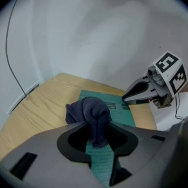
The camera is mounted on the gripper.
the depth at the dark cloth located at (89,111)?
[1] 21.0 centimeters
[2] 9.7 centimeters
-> 2
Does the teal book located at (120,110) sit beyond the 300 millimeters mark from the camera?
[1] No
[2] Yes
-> 1
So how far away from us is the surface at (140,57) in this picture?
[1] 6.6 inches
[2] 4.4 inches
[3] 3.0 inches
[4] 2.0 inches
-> 1
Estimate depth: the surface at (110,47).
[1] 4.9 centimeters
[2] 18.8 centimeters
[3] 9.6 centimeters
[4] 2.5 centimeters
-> 2
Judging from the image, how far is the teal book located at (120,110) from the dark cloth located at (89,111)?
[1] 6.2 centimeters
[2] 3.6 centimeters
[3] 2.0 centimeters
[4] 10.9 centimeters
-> 4
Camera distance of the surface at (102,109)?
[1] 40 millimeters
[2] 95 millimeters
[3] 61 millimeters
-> 2
